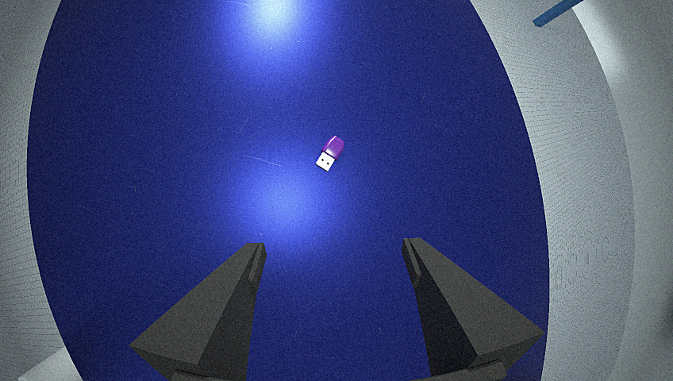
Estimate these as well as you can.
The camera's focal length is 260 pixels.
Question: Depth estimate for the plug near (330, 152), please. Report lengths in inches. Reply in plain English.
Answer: The plug near (330, 152) lies at roughly 8.3 inches from the camera.

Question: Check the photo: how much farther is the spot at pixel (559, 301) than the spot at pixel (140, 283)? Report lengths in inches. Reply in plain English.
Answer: Depth-wise, the spot at pixel (559, 301) exceeds the spot at pixel (140, 283) by 39.0 inches.

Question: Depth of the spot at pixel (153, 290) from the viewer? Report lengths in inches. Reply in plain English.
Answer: The spot at pixel (153, 290) appears at a camera distance of 6.7 inches.

